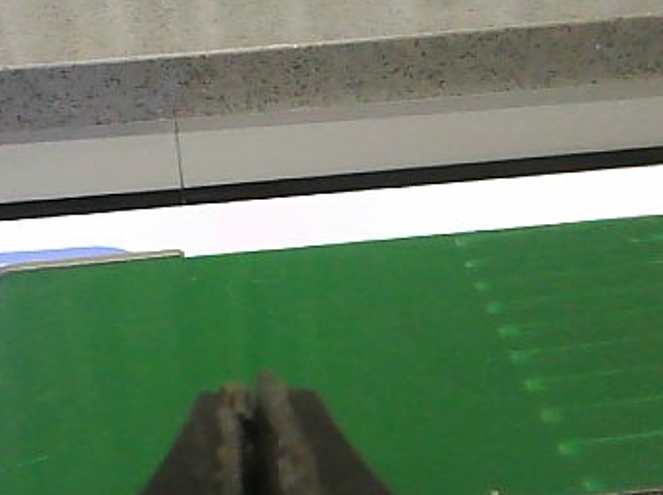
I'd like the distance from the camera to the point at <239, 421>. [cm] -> The point at <239, 421> is at a depth of 10.8 cm.
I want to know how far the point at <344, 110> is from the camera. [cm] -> From where the picture was taken, the point at <344, 110> is about 55.1 cm away.
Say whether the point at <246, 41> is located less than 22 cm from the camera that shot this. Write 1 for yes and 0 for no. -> 0
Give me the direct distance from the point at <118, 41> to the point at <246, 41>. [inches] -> A straight line from the point at <118, 41> to the point at <246, 41> would be 3.1 in long.
